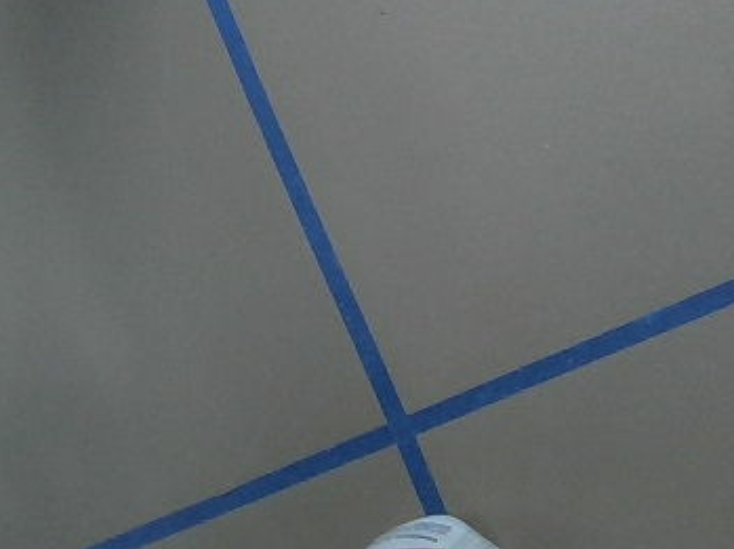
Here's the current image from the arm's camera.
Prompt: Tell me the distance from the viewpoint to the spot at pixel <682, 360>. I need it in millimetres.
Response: 427mm.

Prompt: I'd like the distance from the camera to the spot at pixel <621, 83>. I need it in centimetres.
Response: 43.7cm.

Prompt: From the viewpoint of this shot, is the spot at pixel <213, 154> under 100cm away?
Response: Yes.

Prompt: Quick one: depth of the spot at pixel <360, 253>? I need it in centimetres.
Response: 46.7cm.

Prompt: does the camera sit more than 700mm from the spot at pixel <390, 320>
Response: No.

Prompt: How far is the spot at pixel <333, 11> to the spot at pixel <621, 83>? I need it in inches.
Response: 5.6in.

